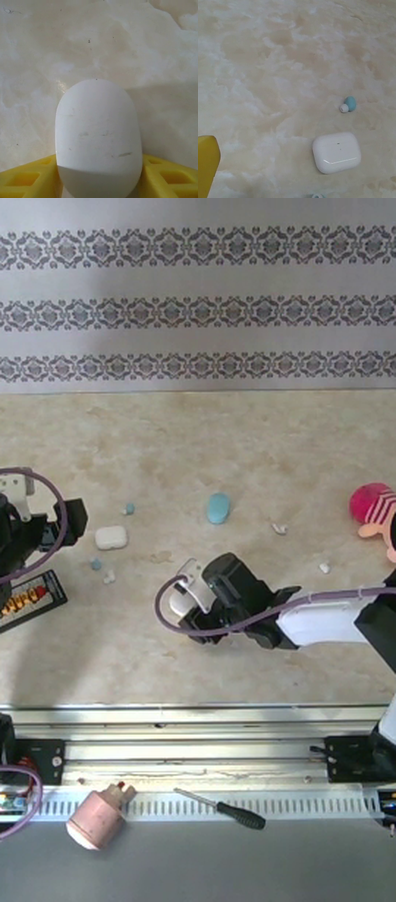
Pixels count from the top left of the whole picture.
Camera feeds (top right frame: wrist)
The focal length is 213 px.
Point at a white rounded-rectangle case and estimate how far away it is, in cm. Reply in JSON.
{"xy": [337, 152], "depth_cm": 25.2}
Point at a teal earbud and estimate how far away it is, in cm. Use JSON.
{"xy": [349, 103], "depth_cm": 30.6}
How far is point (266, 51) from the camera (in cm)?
32.7
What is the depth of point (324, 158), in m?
0.244
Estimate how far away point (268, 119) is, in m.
0.269
